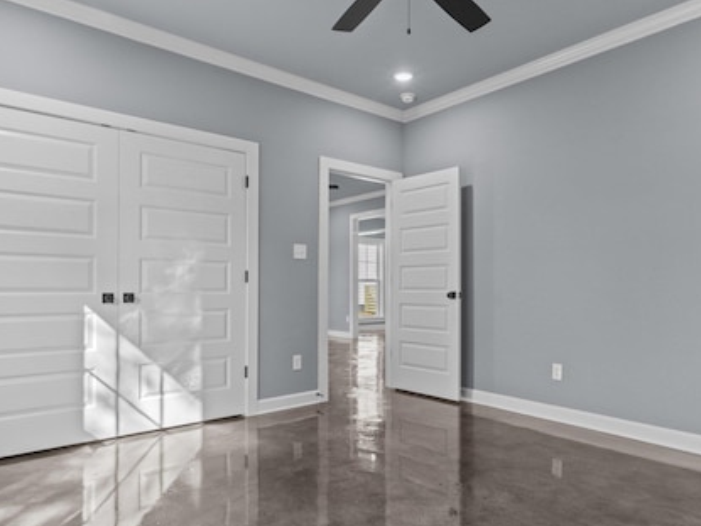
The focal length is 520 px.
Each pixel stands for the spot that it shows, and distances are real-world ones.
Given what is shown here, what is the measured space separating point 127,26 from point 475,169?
296 cm

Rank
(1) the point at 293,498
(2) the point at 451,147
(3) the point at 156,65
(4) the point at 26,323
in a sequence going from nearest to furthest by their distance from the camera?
(1) the point at 293,498, (4) the point at 26,323, (3) the point at 156,65, (2) the point at 451,147

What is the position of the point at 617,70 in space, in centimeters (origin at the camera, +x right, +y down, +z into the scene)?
(193, -139, 376)

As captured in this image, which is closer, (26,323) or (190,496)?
(190,496)

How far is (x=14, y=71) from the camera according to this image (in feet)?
10.9

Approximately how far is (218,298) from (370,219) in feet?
23.0

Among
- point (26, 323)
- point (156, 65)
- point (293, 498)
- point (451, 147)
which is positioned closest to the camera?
point (293, 498)

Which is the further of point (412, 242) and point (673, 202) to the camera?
point (412, 242)

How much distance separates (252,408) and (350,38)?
2.93 m

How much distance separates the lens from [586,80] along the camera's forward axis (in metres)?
3.95

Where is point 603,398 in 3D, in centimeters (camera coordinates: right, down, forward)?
(186, 99, 369)

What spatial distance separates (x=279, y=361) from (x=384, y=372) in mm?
2199

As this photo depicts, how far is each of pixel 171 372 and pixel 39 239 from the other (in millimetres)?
1239

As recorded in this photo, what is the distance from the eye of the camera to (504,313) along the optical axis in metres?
4.44

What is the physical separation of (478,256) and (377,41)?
1997mm

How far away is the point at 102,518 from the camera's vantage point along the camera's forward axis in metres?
2.36

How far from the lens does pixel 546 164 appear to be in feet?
13.8

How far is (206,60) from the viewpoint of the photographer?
411 cm

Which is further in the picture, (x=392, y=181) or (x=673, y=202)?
(x=392, y=181)

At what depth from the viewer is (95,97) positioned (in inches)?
142

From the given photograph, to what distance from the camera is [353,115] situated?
16.6 feet

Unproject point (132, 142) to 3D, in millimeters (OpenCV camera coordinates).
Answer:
(-1507, -825, 3731)

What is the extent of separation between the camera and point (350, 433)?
12.1 feet
